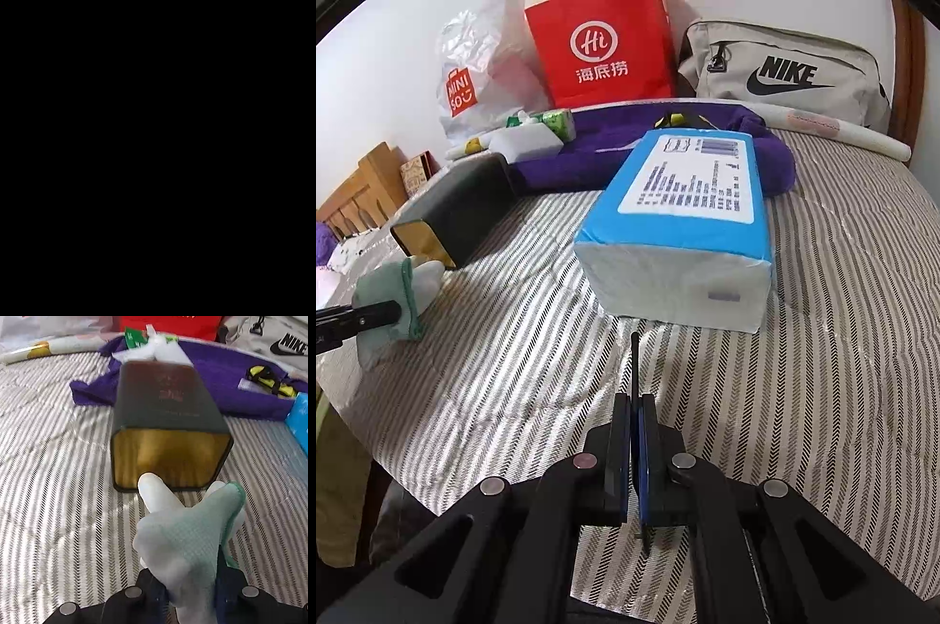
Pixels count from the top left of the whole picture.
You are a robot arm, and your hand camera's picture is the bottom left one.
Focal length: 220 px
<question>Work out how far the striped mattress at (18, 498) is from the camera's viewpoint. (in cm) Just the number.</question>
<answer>15.5</answer>
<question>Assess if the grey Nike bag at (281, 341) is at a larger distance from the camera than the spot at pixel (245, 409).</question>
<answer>yes</answer>
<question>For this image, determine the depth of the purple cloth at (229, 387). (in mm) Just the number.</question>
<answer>234</answer>
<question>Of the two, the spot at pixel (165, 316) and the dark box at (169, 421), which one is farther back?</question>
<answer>spot at pixel (165, 316)</answer>
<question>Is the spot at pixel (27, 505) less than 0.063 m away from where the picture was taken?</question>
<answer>no</answer>
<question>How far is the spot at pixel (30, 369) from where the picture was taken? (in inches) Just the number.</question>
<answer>12.7</answer>
